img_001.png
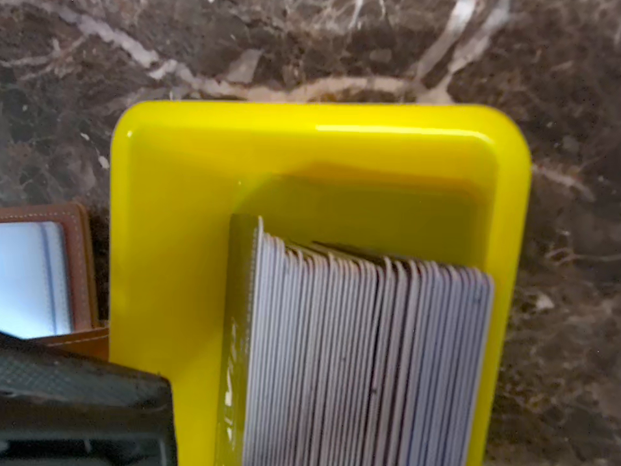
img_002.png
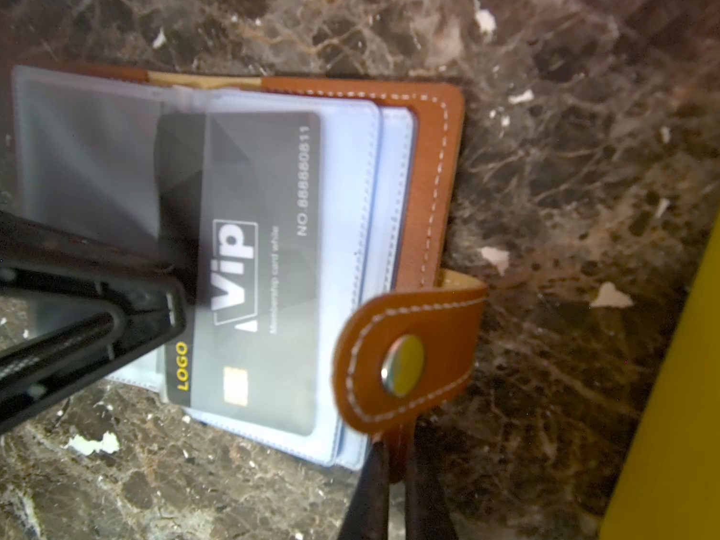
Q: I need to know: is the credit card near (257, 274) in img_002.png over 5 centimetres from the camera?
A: Yes
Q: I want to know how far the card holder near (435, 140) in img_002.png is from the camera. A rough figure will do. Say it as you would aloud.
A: Eight centimetres
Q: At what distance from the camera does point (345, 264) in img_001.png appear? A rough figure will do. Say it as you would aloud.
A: Nine centimetres
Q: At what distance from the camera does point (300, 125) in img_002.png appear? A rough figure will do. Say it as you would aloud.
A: Nine centimetres
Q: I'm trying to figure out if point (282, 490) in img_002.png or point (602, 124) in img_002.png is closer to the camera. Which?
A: Point (602, 124) in img_002.png
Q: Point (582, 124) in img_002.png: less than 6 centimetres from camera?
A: No
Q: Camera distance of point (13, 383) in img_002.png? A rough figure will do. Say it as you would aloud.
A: Eight centimetres
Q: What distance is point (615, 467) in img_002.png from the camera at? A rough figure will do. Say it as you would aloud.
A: Seven centimetres
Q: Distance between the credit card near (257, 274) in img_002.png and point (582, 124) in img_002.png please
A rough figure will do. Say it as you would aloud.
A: Nine centimetres
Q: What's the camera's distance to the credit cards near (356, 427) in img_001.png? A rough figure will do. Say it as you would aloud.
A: Eight centimetres
